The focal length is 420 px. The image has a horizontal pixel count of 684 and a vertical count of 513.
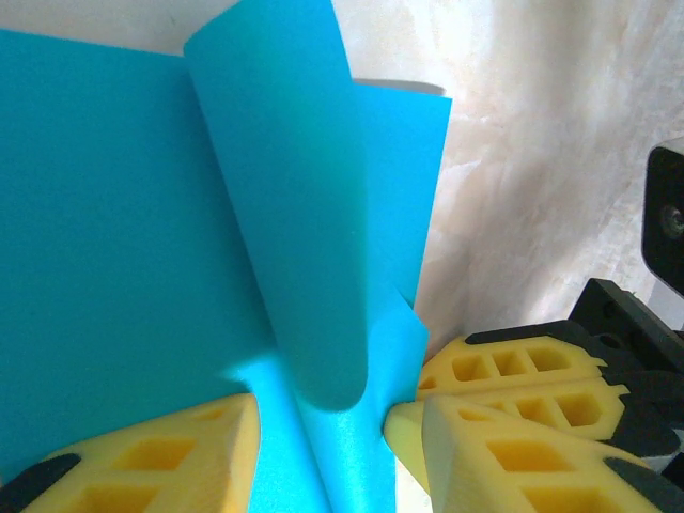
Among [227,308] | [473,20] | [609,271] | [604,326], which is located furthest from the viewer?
[609,271]

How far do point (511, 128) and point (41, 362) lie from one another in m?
0.137

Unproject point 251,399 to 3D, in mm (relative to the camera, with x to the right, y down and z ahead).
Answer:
(-18, 29, 89)

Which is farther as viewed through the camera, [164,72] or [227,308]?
[227,308]

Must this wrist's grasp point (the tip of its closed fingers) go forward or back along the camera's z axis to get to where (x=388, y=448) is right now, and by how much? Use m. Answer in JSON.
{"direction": "forward", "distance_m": 0.037}

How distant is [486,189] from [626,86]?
0.419 ft

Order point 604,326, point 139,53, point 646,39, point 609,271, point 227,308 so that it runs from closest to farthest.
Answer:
point 139,53
point 227,308
point 604,326
point 646,39
point 609,271

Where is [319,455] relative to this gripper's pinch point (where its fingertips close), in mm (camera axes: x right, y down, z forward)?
(-5, 17, 17)

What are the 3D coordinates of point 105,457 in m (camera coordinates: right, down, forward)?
(-0.036, 0.031, 0.065)

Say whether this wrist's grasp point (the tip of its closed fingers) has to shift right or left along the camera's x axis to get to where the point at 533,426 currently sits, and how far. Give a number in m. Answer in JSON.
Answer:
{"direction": "right", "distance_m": 0.035}

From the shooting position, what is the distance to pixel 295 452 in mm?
107

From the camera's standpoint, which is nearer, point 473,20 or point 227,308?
point 227,308

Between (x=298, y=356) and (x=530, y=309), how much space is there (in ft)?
0.521

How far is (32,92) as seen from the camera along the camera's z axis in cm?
5.0

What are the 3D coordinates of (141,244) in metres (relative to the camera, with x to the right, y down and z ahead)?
(-0.030, -0.002, 0.065)

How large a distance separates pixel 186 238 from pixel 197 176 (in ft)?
0.034

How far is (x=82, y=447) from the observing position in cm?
6.8

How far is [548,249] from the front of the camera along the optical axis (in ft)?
0.642

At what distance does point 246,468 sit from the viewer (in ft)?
0.282

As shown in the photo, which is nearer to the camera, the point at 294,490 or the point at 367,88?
the point at 367,88

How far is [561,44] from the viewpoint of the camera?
5.55 inches

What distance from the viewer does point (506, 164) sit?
0.140 meters

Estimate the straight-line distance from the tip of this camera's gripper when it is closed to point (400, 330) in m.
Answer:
0.032

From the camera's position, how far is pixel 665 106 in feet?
0.867

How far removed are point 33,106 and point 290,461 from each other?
9.3cm

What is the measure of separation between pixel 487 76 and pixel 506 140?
2.6 centimetres

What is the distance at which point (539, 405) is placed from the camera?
0.116 m
